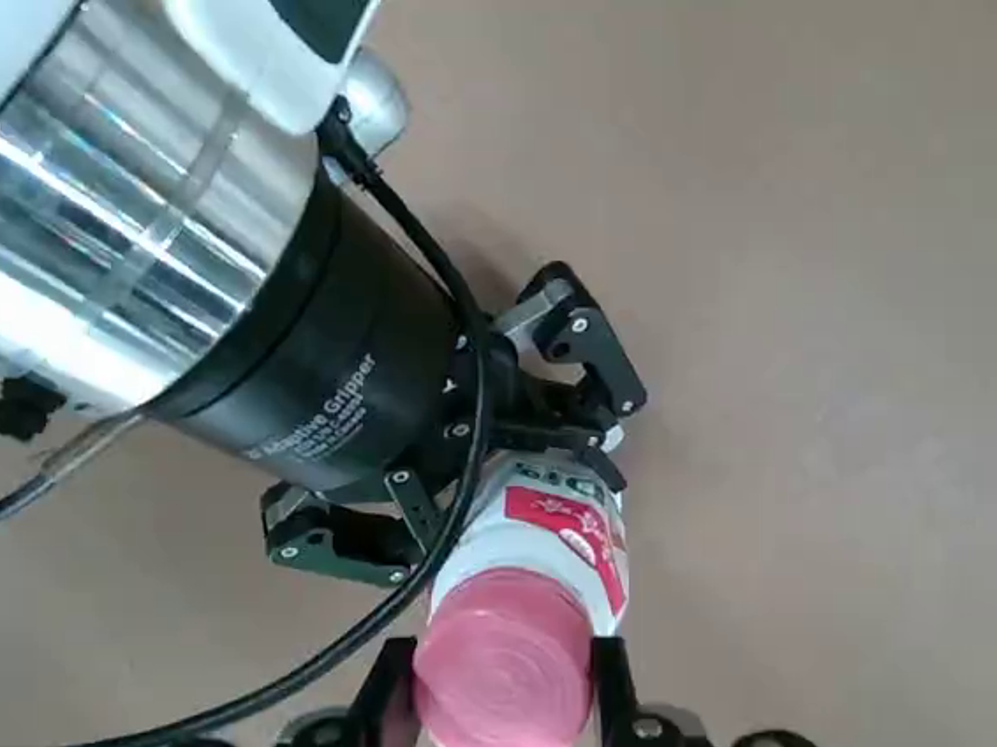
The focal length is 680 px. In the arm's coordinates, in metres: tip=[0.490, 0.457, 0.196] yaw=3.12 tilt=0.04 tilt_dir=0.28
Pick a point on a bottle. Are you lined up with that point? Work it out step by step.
Bottle: pixel (534, 582)
Going straight down, the gripper lands at: (509, 664)
Error right in the image ≈ 0.006 m
Error up in the image ≈ 0.019 m
Image right, in the arm's axes = (cos(yaw), sin(yaw)) = (cos(3.12), sin(3.12)) = (-1.000, 0.022)
Image up, in the arm's axes = (-sin(yaw), cos(yaw)) = (-0.022, -1.000)
Move = error right × image right + error up × image up = 0.006 × (-1.000, 0.022) + 0.019 × (-0.022, -1.000) = (-0.006, -0.019) m
Goal = tip + move = (0.490, 0.457) + (-0.006, -0.019) = (0.484, 0.438) m
Length of the move = √((-0.006)² + (-0.019)²) = 0.01992 m
Lined up (within 0.02 m)? 0.01992 < 0.02, so yes
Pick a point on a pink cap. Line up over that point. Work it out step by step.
Pink cap: pixel (502, 659)
Going straight down, the gripper lands at: (509, 664)
Error right in the image ≈ 0.000 m
Error up in the image ≈ 0.008 m
Image right, in the arm's axes = (cos(yaw), sin(yaw)) = (cos(3.12), sin(3.12)) = (-1.000, 0.022)
Image up, in the arm's axes = (-sin(yaw), cos(yaw)) = (-0.022, -1.000)
Move = error right × image right + error up × image up = 0.000 × (-1.000, 0.022) + 0.008 × (-0.022, -1.000) = (0.000, -0.008) m
Goal = tip + move = (0.490, 0.457) + (0.000, -0.008) = (0.490, 0.449) m
Length of the move = √(0.000² + (-0.008)²) = 0.008 m
Lined up to begin with (within 0.02 m)? 0.008 < 0.02, so yes
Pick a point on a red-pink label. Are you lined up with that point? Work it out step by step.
Red-pink label: pixel (573, 520)
Going straight down, the gripper lands at: (509, 664)
Error right in the image ≈ 0.015 m
Error up in the image ≈ 0.022 m
Image right, in the arm's axes = (cos(yaw), sin(yaw)) = (cos(3.12), sin(3.12)) = (-1.000, 0.022)
Image up, in the arm's axes = (-sin(yaw), cos(yaw)) = (-0.022, -1.000)
Move = error right × image right + error up × image up = 0.015 × (-1.000, 0.022) + 0.022 × (-0.022, -1.000) = (-0.015, -0.022) m
Goal = tip + move = (0.490, 0.457) + (-0.015, -0.022) = (0.475, 0.435) m
Length of the move = √((-0.015)² + (-0.022)²) = 0.027 m
Lined up (within 0.02 m)? 0.027 ≥ 0.02, so no
